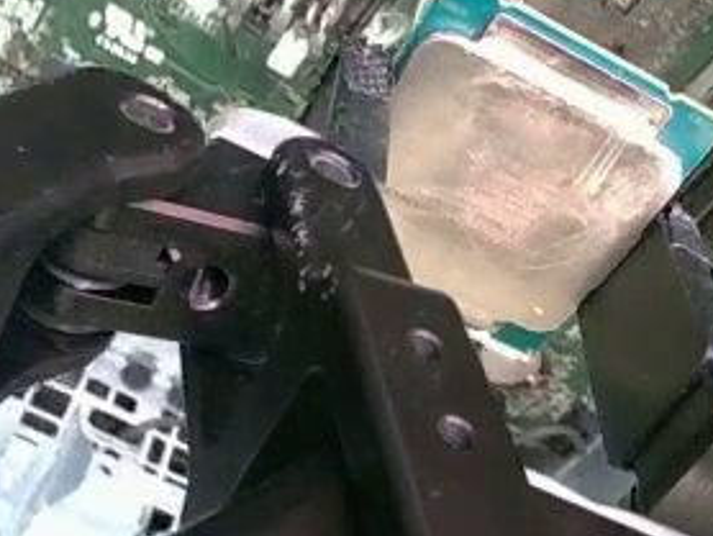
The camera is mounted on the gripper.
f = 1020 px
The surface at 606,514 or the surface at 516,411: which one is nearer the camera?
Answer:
The surface at 606,514.
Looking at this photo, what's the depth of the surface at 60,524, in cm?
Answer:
25.2 cm.
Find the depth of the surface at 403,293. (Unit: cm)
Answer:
9.3 cm.
